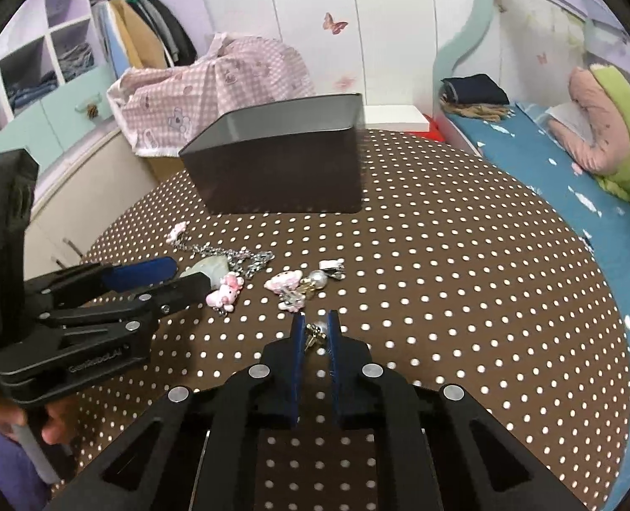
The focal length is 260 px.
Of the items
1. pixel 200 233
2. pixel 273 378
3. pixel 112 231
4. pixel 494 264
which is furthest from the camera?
pixel 112 231

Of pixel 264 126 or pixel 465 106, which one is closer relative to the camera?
pixel 264 126

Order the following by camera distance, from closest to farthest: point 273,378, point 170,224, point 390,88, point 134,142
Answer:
point 273,378 → point 170,224 → point 134,142 → point 390,88

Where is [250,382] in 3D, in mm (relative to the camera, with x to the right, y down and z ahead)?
(-18, 36, 66)

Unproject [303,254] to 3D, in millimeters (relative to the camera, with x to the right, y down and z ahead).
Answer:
(-8, -1, 178)

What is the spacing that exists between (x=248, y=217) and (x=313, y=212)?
57 millimetres

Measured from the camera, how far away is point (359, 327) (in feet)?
0.445

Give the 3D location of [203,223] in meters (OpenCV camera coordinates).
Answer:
(-0.103, -0.030, 0.225)

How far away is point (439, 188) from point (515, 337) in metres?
0.139

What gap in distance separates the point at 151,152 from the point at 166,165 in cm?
10.4

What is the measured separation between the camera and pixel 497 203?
178mm

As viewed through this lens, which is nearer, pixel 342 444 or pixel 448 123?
pixel 342 444

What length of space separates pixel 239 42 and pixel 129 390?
136.6 cm

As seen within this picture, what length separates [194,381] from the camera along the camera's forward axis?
127 mm

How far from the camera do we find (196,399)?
6.2 centimetres

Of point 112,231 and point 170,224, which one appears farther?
point 112,231

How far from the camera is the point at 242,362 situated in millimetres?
133

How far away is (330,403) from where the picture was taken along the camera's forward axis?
0.111 m

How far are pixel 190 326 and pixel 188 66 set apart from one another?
1.262 m

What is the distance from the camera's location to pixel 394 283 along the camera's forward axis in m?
0.150

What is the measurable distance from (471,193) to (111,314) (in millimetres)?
264

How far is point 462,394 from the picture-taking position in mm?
57

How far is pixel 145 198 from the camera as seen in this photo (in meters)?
0.299
